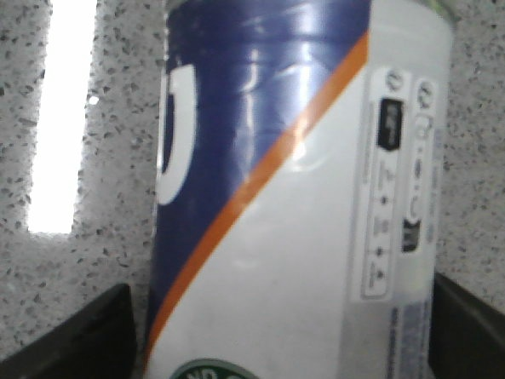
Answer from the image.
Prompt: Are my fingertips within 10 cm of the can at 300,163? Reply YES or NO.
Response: YES

